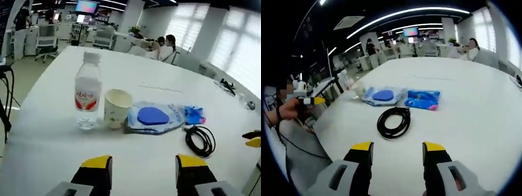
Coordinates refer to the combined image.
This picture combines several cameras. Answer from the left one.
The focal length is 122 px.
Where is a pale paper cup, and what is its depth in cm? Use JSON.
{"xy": [117, 107], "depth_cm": 25.1}
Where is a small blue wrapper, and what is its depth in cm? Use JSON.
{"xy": [193, 114], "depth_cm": 47.5}
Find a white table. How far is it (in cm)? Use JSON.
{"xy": [59, 138], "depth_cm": 21.6}
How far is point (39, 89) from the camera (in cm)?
30.4
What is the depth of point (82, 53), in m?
0.70
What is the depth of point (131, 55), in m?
1.02
